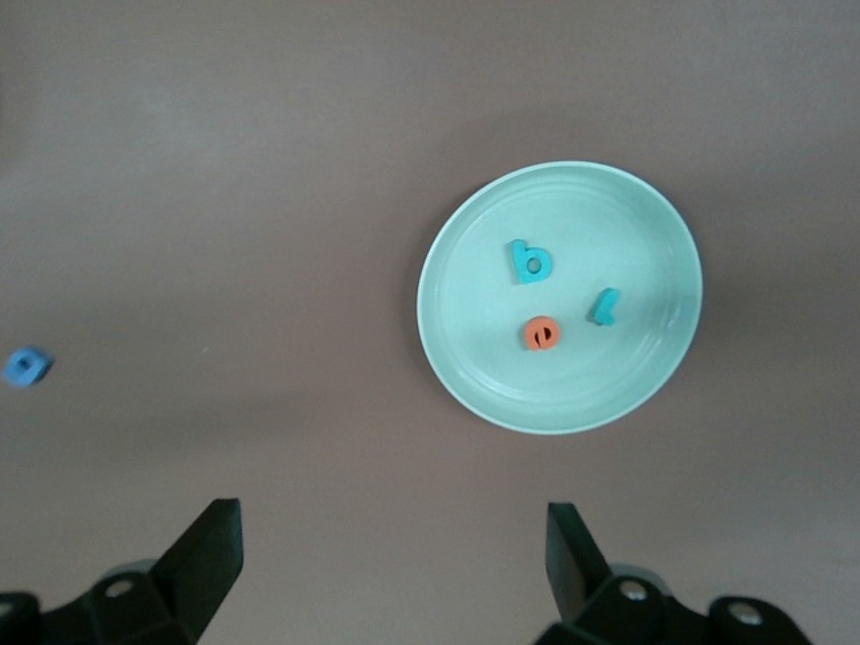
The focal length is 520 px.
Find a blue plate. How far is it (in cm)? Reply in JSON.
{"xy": [616, 242], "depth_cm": 36.8}
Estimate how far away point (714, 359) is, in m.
0.398
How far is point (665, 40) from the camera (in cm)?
33.4
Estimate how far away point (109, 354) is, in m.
0.411
